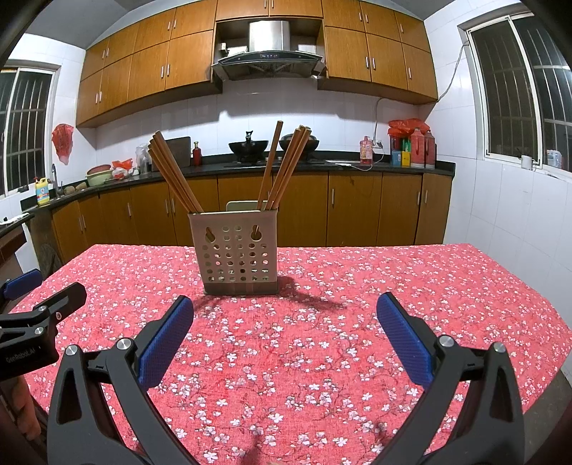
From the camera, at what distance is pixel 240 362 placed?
8.82 inches

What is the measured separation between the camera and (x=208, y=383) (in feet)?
0.62

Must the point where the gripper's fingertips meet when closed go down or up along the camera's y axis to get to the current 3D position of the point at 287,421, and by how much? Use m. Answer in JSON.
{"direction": "down", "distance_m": 0.144}

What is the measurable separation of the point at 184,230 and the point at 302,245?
89.5cm

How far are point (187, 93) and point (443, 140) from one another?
237.6 centimetres

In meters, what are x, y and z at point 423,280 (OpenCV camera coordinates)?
(0.275, 0.096, 0.374)

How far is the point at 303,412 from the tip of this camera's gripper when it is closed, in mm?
145

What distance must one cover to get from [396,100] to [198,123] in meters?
1.99

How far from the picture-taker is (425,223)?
5.297 ft

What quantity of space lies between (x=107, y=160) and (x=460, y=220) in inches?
142.03

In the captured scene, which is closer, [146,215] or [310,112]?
[146,215]

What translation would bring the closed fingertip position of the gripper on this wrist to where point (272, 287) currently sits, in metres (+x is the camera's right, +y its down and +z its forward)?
(-0.023, 0.056, 0.230)

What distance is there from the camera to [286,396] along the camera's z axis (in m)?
0.18

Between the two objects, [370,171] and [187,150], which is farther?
[187,150]

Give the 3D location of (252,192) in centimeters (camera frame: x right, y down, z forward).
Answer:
(-22.7, -27.2, 147.5)

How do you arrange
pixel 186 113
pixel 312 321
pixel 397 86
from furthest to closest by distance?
pixel 186 113 → pixel 397 86 → pixel 312 321

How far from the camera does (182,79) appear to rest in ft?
4.33

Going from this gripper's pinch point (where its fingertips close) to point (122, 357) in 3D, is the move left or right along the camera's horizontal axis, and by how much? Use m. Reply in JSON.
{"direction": "left", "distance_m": 0.059}

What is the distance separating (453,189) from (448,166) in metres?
0.22

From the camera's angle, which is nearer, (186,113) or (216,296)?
(216,296)

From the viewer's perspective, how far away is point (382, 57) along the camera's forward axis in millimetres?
1309

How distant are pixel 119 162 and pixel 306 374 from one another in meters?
2.48

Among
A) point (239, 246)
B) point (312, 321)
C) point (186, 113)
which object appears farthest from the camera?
point (186, 113)

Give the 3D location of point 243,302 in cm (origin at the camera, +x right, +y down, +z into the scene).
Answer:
(-6.7, 11.2, 33.6)

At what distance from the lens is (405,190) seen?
1514 millimetres

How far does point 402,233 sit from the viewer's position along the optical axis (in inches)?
64.56

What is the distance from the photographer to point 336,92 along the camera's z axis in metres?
1.75
